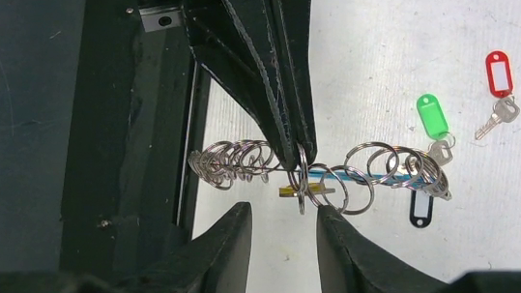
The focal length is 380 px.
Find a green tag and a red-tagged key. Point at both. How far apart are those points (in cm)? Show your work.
Green tag: at (431, 116), depth ≈ 39.5 cm
Red-tagged key: at (499, 75), depth ≈ 39.2 cm
Difference in the image plane ≈ 8.2 cm
Depth difference = 39.5 - 39.2 = 0.3 cm
Straight-line distance = sqrt(difference in the image plane^2 + depth difference^2) = sqrt(8.2^2 + 0.3^2) = 8.2 cm
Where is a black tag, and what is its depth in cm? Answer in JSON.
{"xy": [419, 207], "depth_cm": 39.3}
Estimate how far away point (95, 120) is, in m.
0.432
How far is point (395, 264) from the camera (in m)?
0.087
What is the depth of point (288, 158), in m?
0.153
